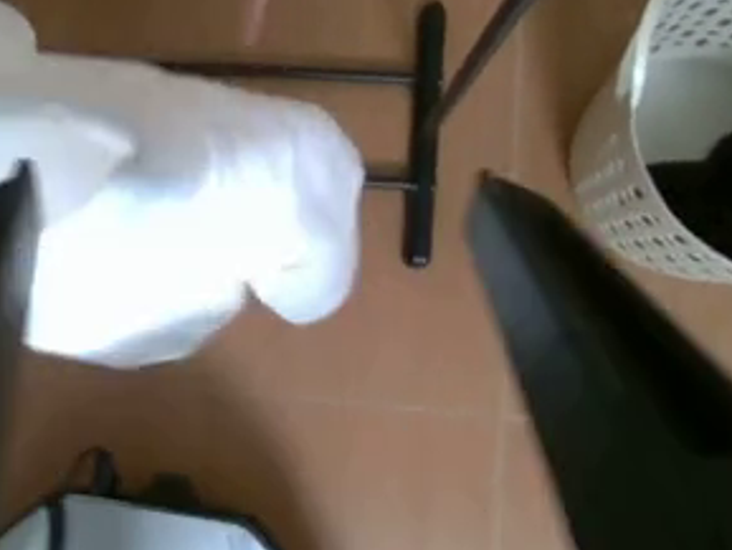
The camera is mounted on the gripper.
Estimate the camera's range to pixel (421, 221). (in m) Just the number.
1.26
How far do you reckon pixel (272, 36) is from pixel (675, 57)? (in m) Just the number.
0.58
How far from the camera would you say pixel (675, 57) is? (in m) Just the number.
1.28
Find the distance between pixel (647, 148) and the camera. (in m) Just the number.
1.32
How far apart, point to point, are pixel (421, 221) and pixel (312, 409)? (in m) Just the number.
0.32
